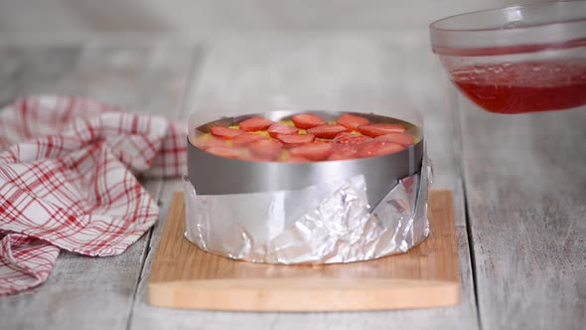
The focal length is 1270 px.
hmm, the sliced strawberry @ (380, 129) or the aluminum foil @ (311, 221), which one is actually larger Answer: aluminum foil
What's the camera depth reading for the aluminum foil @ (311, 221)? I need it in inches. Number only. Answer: 35.9
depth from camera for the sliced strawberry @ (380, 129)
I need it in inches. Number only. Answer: 39.0
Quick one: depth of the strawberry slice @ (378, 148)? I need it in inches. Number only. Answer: 37.1
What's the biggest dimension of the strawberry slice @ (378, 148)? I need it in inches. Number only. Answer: 1.4
